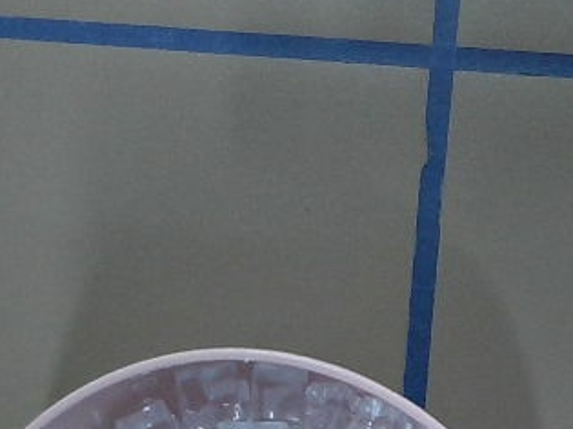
From the viewpoint of this photo, the spot at (526, 197) is 34.5 centimetres away.
Straight-line distance, the spot at (122, 13) to the spot at (170, 144): 6.2 centimetres.
The estimated depth of the spot at (231, 375) from the camera is 30.2 centimetres.
